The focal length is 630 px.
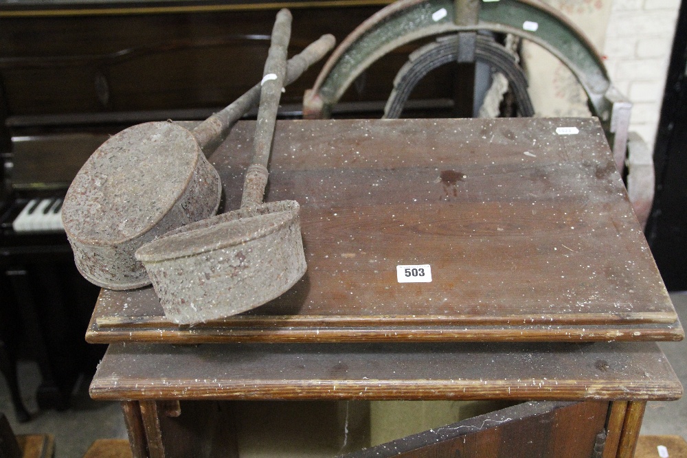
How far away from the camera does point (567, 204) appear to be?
3.53 feet

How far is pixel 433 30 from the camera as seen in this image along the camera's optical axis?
1.38 meters

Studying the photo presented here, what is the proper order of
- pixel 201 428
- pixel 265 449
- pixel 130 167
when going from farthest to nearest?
pixel 265 449 > pixel 201 428 > pixel 130 167

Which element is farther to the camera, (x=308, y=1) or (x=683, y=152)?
(x=683, y=152)

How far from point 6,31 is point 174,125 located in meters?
1.12

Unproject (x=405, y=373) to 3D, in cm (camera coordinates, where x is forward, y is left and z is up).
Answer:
(98, -10, -23)

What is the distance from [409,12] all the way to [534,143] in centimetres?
41

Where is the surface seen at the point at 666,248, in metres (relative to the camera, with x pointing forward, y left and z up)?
(2.40, -1.23, -0.07)

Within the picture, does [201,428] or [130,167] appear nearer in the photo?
[130,167]

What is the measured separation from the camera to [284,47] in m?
1.32

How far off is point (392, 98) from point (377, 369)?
0.73 m

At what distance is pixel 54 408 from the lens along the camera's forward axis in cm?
217

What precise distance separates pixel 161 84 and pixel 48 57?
0.33 m

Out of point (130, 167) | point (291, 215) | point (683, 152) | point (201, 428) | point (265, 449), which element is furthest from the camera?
point (683, 152)

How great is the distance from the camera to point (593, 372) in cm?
97

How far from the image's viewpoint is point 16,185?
191 cm

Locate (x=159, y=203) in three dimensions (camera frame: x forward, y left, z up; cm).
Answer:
(92, 27, 4)

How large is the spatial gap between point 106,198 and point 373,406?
82cm

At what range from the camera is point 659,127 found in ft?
7.07

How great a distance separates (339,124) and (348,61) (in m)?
0.23

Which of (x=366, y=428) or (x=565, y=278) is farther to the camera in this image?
(x=366, y=428)

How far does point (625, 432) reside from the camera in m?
1.03

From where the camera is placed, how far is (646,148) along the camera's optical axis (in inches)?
50.4
